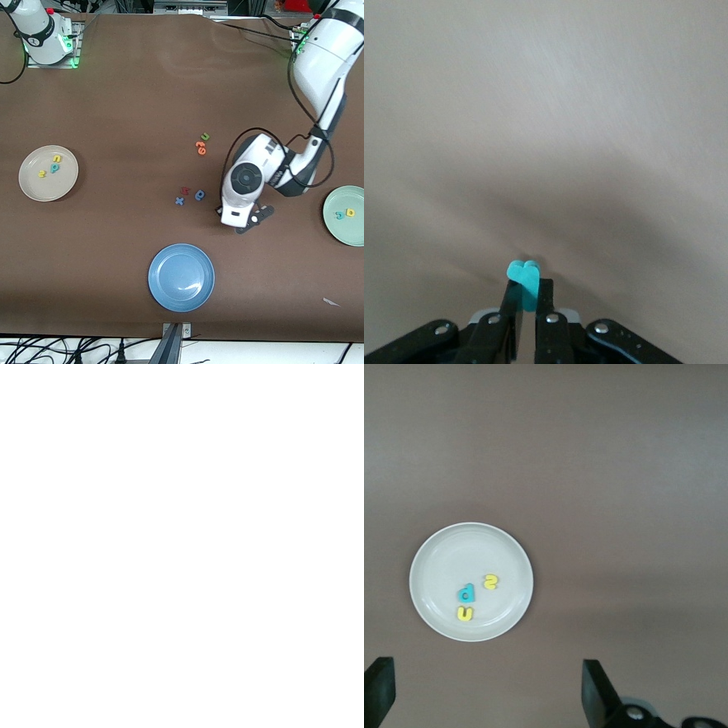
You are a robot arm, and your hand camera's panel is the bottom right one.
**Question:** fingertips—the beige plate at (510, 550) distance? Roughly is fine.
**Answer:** 36 centimetres.

